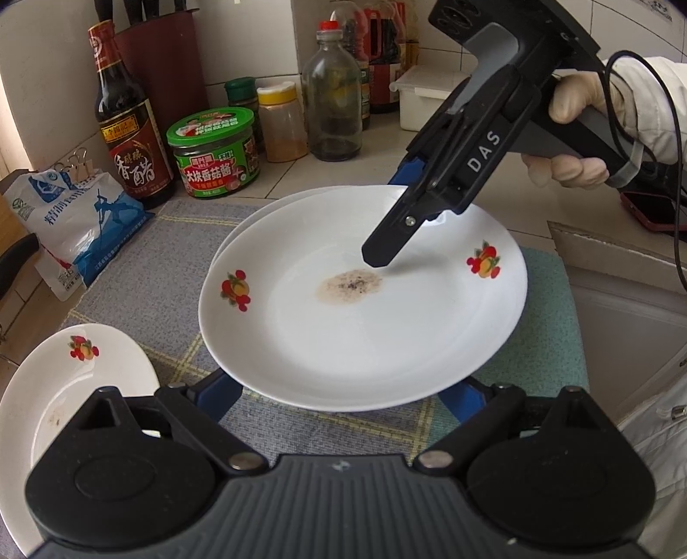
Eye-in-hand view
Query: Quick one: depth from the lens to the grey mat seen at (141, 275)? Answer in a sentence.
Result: Its depth is about 25.8 centimeters.
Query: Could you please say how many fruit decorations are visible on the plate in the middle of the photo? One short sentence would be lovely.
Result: There are two fruit decorations visible on the middle plate.
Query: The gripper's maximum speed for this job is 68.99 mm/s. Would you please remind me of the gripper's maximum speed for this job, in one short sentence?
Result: The gripper's maximum speed for this job is 68.99 mm/s.
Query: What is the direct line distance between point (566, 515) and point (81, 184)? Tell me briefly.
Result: 42.7 centimeters or so.
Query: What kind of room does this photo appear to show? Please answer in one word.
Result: Kitchen
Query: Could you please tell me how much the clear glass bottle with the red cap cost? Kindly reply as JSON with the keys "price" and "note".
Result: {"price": null, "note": "I can't tell the price from the photo."}
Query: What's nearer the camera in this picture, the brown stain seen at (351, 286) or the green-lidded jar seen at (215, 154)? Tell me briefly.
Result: Should be the brown stain.
